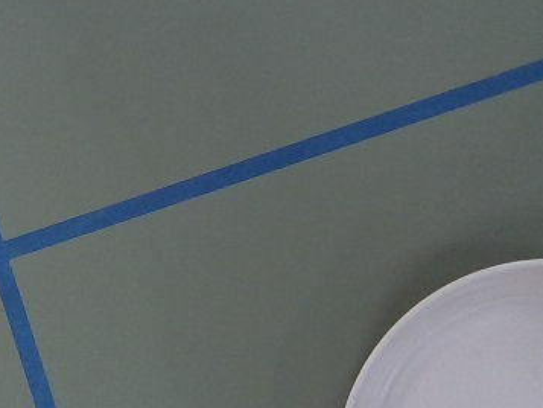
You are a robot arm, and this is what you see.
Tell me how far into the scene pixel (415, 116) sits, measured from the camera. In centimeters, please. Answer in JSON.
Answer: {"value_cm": 37}
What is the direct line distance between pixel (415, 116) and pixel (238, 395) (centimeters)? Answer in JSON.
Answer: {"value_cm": 17}
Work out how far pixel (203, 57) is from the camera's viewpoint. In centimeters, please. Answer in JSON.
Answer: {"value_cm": 36}
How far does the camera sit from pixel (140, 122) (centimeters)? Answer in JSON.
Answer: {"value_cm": 36}
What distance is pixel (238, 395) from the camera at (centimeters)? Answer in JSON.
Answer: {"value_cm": 36}
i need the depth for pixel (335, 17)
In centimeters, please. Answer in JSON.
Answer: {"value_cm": 37}
